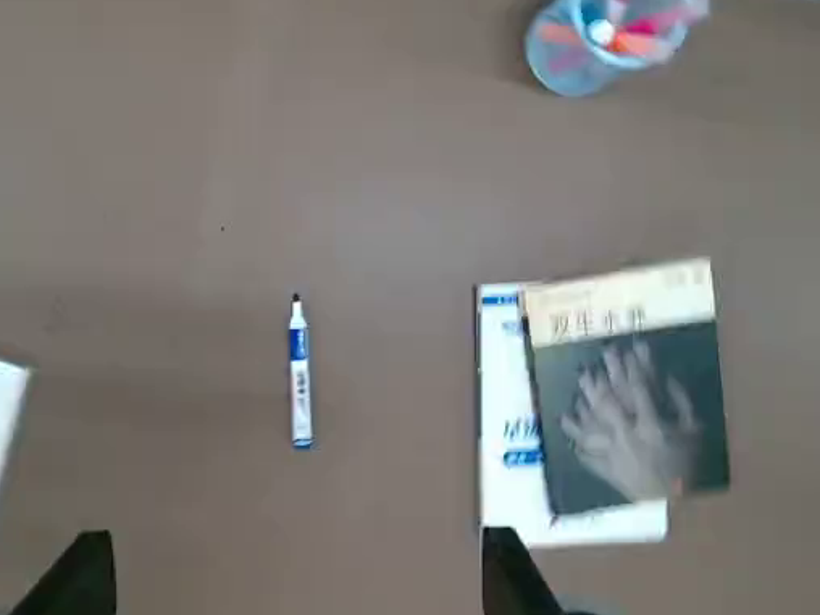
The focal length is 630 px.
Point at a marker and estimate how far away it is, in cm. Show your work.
Position in the image: (297, 325)
Edges: (298, 296), (302, 447)
Size in the image = sqrt((302 - 298)**2 + (447 - 296)**2) = 151 px
True size ~ 13.4 cm
Depth = focal length * true size / size in the image = 630 * 13.4 / 151 = 55.9 cm
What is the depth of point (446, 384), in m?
0.56
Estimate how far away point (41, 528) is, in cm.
55.6
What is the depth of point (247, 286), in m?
0.55
